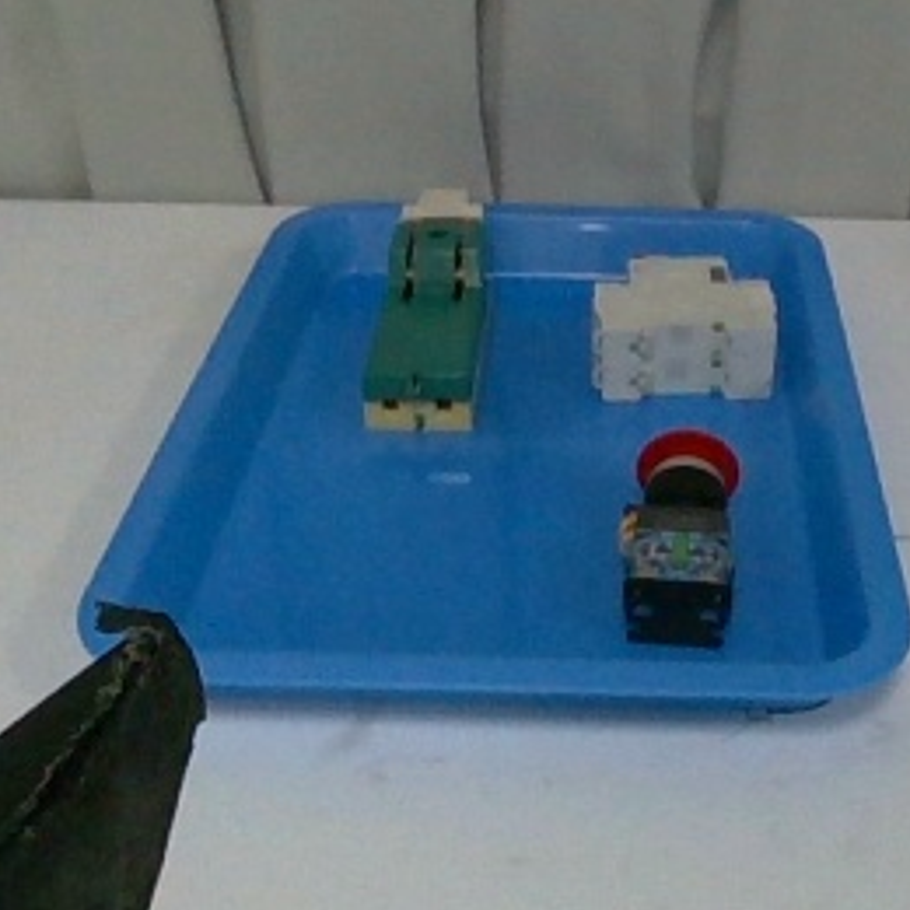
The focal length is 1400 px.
1. If one sentence says the component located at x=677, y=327 is not left of centre and another says the component is not right of centre, which sentence is correct, the second or the first? Answer in JSON.
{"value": "the first"}
2. If the wrist turned the camera away from the component, would it be turning right or left? Answer in JSON.
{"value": "left"}
